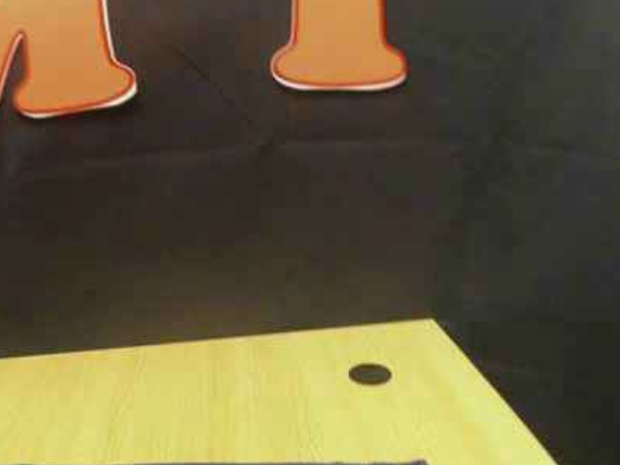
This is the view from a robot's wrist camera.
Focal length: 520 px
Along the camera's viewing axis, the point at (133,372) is 24.9 inches out.
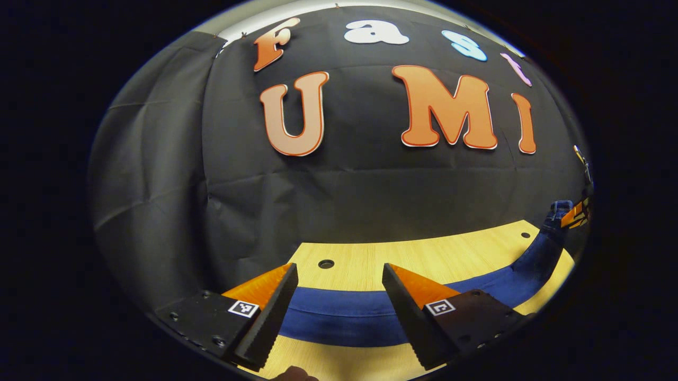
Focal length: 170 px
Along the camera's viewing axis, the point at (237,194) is 23.9 inches out.
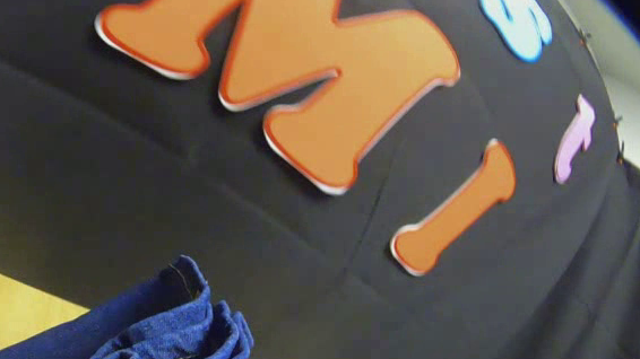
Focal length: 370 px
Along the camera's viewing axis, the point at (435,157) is 20.6 inches out.
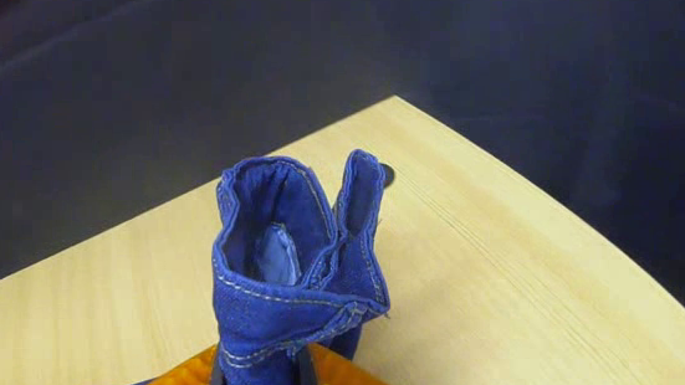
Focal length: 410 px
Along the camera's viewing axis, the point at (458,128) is 27.1 inches out.
